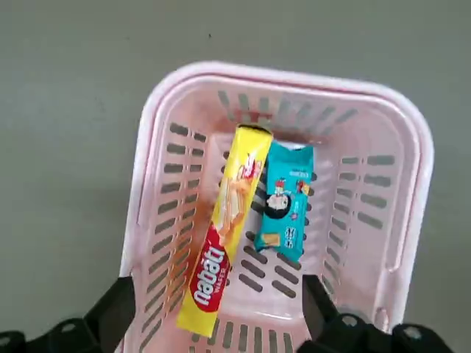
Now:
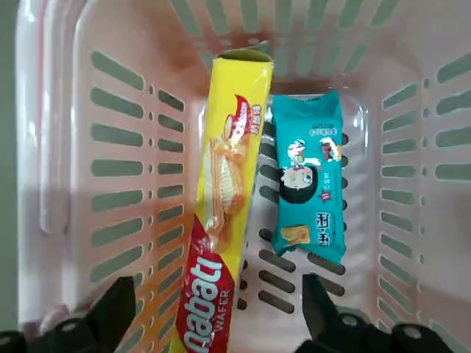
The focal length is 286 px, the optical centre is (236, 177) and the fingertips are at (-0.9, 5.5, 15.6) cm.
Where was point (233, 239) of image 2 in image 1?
[233, 238]
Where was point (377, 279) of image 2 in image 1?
[320, 275]
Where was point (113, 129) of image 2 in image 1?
[172, 164]
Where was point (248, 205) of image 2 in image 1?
[245, 219]
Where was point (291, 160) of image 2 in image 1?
[275, 189]
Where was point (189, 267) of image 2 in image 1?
[203, 251]
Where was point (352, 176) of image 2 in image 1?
[315, 203]
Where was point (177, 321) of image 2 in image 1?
[191, 284]
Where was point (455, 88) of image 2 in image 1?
[373, 171]
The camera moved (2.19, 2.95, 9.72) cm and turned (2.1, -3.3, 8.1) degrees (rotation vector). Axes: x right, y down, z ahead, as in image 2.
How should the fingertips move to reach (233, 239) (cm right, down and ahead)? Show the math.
Match in image 1: (233, 238)
Lens distortion: small
With the camera's turn undone = (233, 238) rotated by (-2.1, 3.3, -8.1) degrees = (259, 248)
Disparity in x = 259 - 233 = 26 px
Pixels from centre = 259 - 236 = 23 px
Depth = (focal length * move right - pixels from centre * move ahead) / disparity = (286 * 2.19 - 23 * 9.72) / 26 = (626.34 - 223.56) / 26 = 402.78 / 26 = 15.5 cm
Right of the camera = (x - centre x) * depth / focal length = (233 - 236) * 15.5 / 286 = -0.2 cm
Down from the camera = (y - centre y) * depth / focal length = (239 - 177) * 15.5 / 286 = 3.4 cm
From the fingertips = (right, down, depth) - fingertips = (-0.2, 3.4, 15.5) - (-0.9, 5.5, 15.6) = (0.7, -2.1, -0.1) cm
Is that point where the fingertips would close? no
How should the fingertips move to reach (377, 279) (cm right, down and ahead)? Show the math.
Match in image 1: (320, 275)
Lens distortion: small
With the camera's turn undone = (320, 275) rotated by (-2.1, 3.3, -8.1) degrees = (354, 274)
Disparity in x = 354 - 377 = -23 px
Pixels from centre = 354 - 236 = 118 px
Depth = (focal length * move right - pixels from centre * move ahead) / disparity = (286 * 2.19 - 118 * 9.72) / (-23) = (626.34 - 1146.96) / (-23) = -520.62 / (-23) = 22.6 cm
Right of the camera = (x - centre x) * depth / focal length = (377 - 236) * 22.6 / 286 = 11.1 cm
Down from the camera = (y - centre y) * depth / focal length = (279 - 177) * 22.6 / 286 = 8.1 cm
From the fingertips = (right, down, depth) - fingertips = (11.1, 8.1, 22.6) - (-0.9, 5.5, 15.6) = (12.0, 2.6, 7.0) cm
Is that point where the fingertips would close? no
